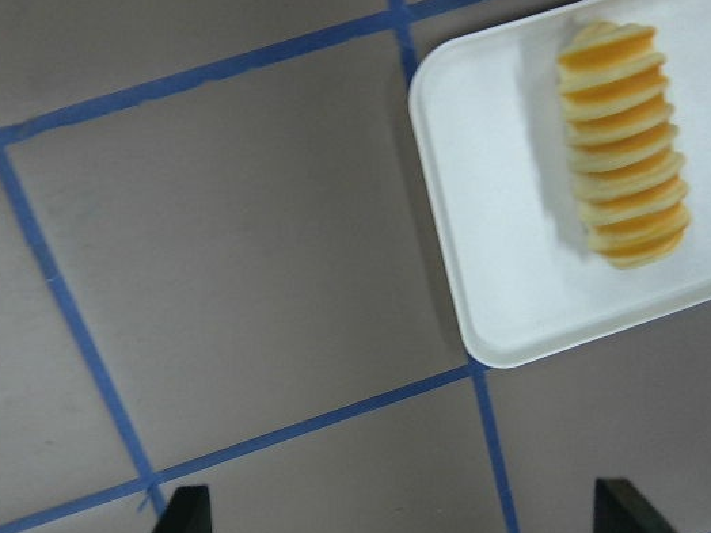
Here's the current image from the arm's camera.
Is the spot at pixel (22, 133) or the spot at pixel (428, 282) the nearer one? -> the spot at pixel (22, 133)
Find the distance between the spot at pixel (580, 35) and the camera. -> 370 millimeters
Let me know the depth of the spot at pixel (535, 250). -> 425 millimeters
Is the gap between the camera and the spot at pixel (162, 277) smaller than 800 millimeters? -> yes
